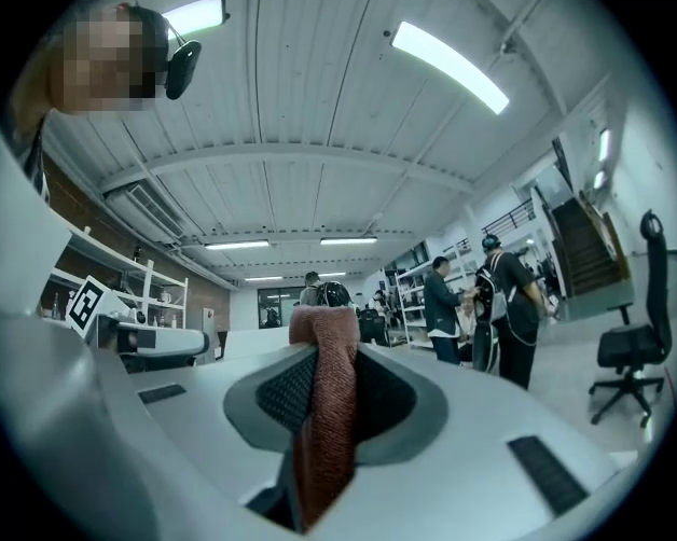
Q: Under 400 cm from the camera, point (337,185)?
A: Yes.
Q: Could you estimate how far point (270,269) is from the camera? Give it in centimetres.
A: 469.3 cm.
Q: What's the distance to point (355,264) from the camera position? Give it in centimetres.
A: 524.3 cm.
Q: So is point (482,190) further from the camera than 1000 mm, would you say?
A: Yes.
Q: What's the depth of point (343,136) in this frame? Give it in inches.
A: 58.3 in.
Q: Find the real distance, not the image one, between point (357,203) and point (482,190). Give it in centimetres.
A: 229.7 cm.
